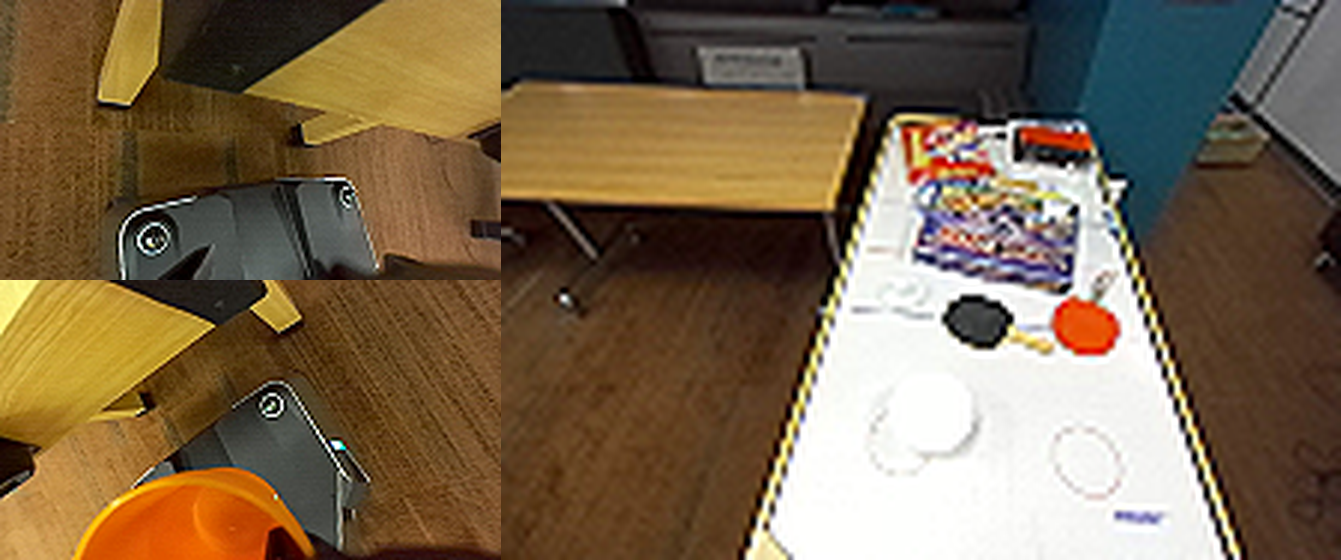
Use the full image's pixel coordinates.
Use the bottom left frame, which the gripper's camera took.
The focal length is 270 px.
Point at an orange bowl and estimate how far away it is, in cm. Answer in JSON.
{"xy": [195, 519], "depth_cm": 16.2}
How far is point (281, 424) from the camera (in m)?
0.596
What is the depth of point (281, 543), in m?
0.112
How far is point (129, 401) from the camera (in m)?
1.007
